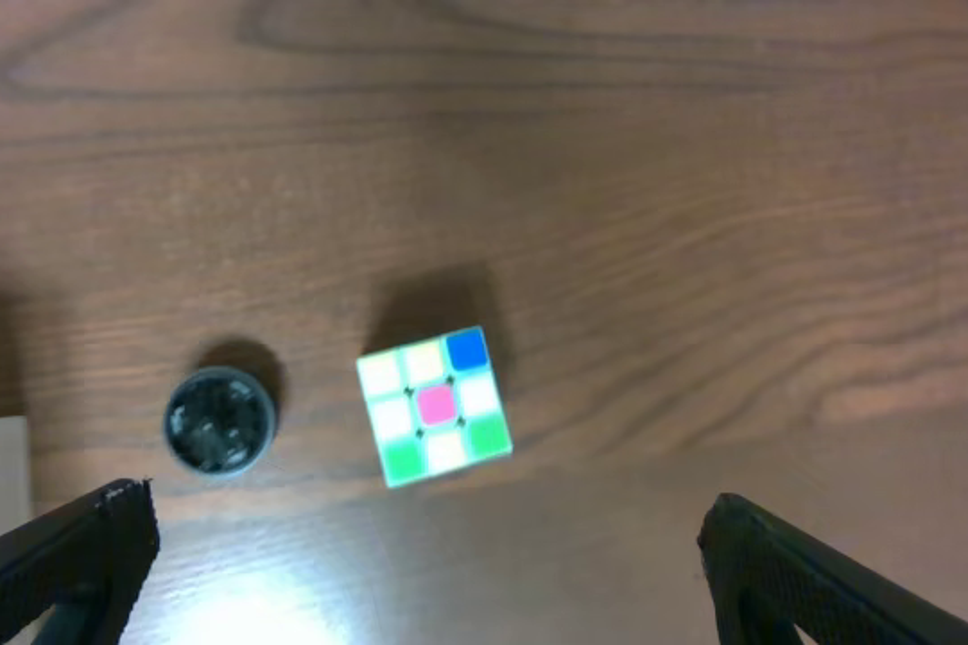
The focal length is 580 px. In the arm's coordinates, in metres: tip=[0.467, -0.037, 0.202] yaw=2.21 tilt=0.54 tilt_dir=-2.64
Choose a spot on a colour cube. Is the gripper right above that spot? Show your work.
Colour cube: pixel (434, 407)
Spot straight below the gripper: (396, 438)
Gap right in the picture ≈ 0.016 m
Gap up in the picture ≈ 0.013 m
Picture right, in the arm's axes = (cos(yaw), sin(yaw)) = (cos(2.21), sin(2.21)) = (-0.597, 0.803)
Picture up, in the arm's axes = (-sin(yaw), cos(yaw)) = (-0.803, -0.597)
Move = gap right × picture right + gap up × picture up = 0.016 × (-0.597, 0.803) + 0.013 × (-0.803, -0.597) = (-0.020, 0.005) m
Goal = tip + move = (0.467, -0.037) + (-0.020, 0.005) = (0.447, -0.032) m
Length of the move = √((-0.020)² + 0.005²) = 0.021 m
Lined up (within 0.02 m)? 0.021 ≥ 0.02, so no
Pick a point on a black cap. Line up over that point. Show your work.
Black cap: pixel (223, 423)
Spot straight below the gripper: (396, 438)
Gap right in the picture ≈ -0.081 m
Gap up in the picture ≈ 0.004 m
Picture right, in the arm's axes = (cos(yaw), sin(yaw)) = (cos(2.21), sin(2.21)) = (-0.597, 0.803)
Picture up, in the arm's axes = (-sin(yaw), cos(yaw)) = (-0.803, -0.597)
Move = gap right × picture right + gap up × picture up = -0.081 × (-0.597, 0.803) + 0.004 × (-0.803, -0.597) = (0.045, -0.067) m
Goal = tip + move = (0.467, -0.037) + (0.045, -0.067) = (0.512, -0.104) m
Length of the move = √(0.045² + (-0.067)²) = 0.081 m
Lined up to begin with (within 0.02 m)? 0.081 ≥ 0.02, so no
